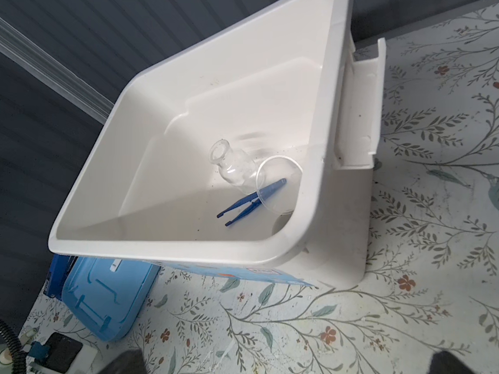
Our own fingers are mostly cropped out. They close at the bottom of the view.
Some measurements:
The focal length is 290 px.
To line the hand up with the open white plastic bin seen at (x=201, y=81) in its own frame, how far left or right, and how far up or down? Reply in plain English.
To line the gripper up with the open white plastic bin seen at (x=201, y=81) in its own frame, it should move 0.102 metres to the left and 0.047 metres up.
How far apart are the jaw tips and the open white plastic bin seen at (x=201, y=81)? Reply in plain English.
Measured at the fingertips, my distance to the open white plastic bin seen at (x=201, y=81) is 0.349 metres.
